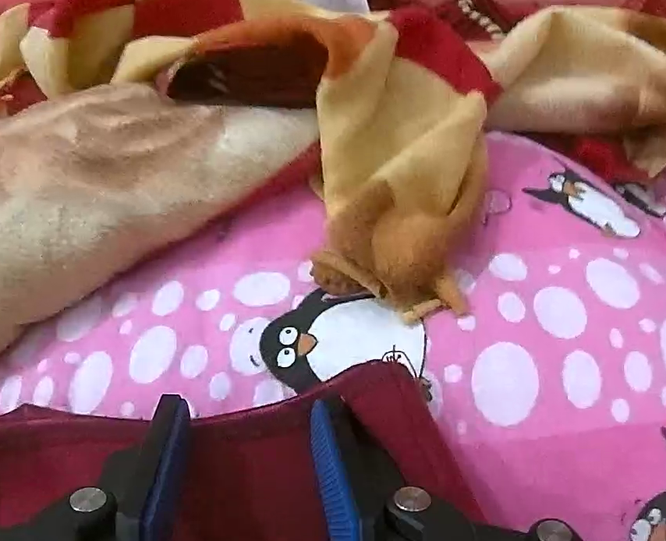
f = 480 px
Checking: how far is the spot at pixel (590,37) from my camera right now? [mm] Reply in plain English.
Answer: Estimated at 200 millimeters.
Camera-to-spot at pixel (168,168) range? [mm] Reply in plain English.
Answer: That's 169 millimeters.
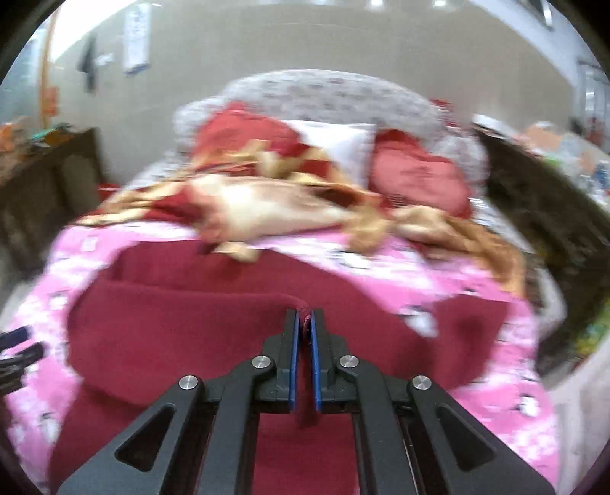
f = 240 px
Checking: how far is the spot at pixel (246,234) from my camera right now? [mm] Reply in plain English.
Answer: Estimated at 309 millimeters.
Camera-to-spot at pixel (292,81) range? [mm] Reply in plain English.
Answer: That's 681 millimeters.
